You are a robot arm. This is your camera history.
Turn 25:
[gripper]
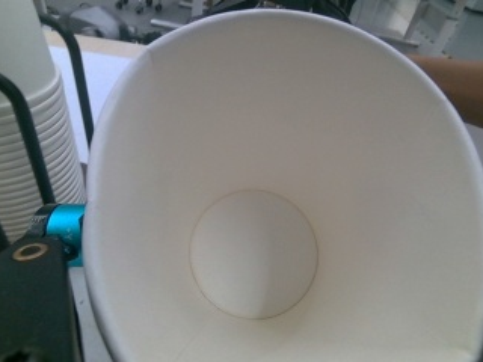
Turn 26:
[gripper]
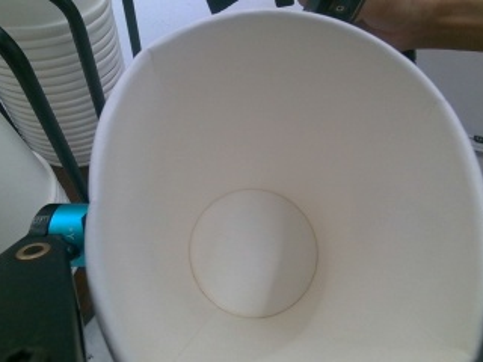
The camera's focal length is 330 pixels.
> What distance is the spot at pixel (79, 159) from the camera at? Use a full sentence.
The camera is separated from the spot at pixel (79, 159) by 20.8 cm.
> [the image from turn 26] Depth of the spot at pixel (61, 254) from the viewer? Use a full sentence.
Along the camera's viewing axis, the spot at pixel (61, 254) is 6.7 cm out.
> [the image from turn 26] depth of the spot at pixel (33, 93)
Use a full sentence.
The depth of the spot at pixel (33, 93) is 12.4 cm.
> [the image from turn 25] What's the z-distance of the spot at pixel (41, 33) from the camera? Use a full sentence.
The spot at pixel (41, 33) is at a depth of 16.1 cm.
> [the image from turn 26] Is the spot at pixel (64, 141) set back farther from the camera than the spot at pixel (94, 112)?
no
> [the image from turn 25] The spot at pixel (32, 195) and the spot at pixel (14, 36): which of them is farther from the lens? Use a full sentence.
For the spot at pixel (32, 195) versus the spot at pixel (14, 36), the deeper object is the spot at pixel (32, 195).
